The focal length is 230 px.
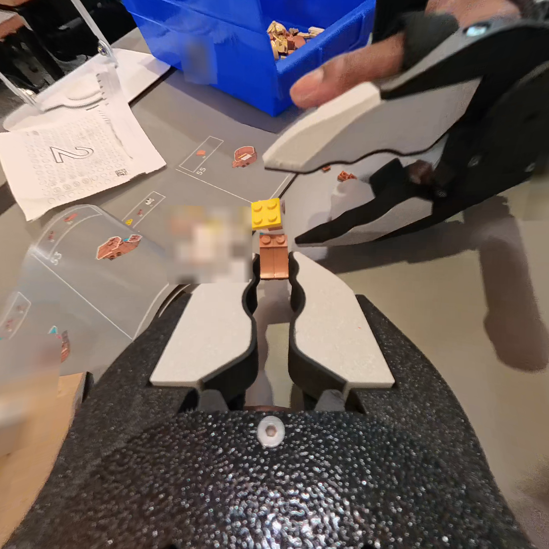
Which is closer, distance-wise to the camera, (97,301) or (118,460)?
(118,460)

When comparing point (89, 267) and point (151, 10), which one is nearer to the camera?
point (89, 267)

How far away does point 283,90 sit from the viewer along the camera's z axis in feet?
0.78

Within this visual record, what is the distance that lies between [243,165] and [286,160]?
0.15 metres

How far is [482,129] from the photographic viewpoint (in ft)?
0.35

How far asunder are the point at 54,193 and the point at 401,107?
0.31 meters

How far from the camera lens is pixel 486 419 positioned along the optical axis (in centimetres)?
13.5

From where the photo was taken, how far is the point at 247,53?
0.741 feet

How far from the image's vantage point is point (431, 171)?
146 millimetres

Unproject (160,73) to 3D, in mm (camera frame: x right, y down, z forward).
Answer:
(-170, -300, 343)

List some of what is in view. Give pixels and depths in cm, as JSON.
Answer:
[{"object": "small brick assembly", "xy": [273, 258], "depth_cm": 12.7}, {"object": "white paper", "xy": [74, 160], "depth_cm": 26.4}, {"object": "blue bin", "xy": [237, 59], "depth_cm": 24.2}, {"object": "instruction sheet", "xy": [208, 184], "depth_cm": 23.7}]

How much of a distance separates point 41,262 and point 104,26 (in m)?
2.14

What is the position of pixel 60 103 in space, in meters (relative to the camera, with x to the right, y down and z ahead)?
(-0.308, -0.247, 0.331)

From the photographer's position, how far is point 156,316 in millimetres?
153

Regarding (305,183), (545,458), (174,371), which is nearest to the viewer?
(174,371)

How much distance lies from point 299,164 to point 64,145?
0.32 metres

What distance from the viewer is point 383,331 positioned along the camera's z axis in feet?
0.25

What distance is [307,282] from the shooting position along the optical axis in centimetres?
10.0
